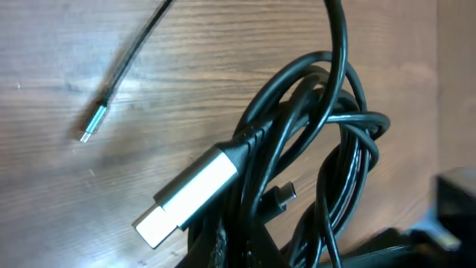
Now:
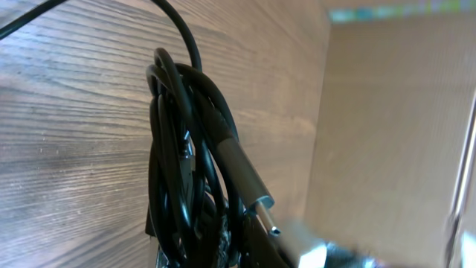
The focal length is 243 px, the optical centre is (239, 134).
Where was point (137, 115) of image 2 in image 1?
[221, 95]
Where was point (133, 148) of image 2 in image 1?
[224, 128]
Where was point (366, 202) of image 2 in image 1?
out of view
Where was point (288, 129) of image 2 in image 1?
[396, 81]
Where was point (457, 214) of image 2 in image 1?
out of view
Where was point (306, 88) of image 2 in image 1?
[412, 24]
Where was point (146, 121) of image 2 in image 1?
[231, 99]
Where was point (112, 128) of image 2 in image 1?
[200, 112]
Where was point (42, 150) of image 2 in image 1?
[146, 142]
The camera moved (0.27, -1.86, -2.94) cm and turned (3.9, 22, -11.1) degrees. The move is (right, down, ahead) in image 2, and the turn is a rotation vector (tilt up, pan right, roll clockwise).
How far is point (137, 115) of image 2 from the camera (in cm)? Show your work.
In image 1: (221, 95)
Lens distortion: small
Without the rotation = (221, 95) rotated by (-3.9, -22, 11.1) degrees = (128, 96)
Shift in y = 96 - 115 = -19 px
Pixels from centre = 96 - 134 = -38 px
Depth = (focal length · move down - pixels from centre · move ahead) / shift = (243 · (-1.86) - (-38) · (-2.94)) / (-19) = (-451.98 - 111.72) / (-19) = -563.7 / (-19) = 29.7 cm
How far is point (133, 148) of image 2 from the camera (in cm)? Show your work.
In image 1: (224, 128)
Lens distortion: small
Without the rotation = (224, 128) rotated by (-3.9, -22, 11.1) degrees = (123, 132)
Shift in y = 132 - 148 = -16 px
Pixels from centre = 132 - 134 = -2 px
Depth = (focal length · move down - pixels from centre · move ahead) / shift = (243 · (-1.86) - (-2) · (-2.94)) / (-16) = (-451.98 - 5.88) / (-16) = -457.86 / (-16) = 28.6 cm
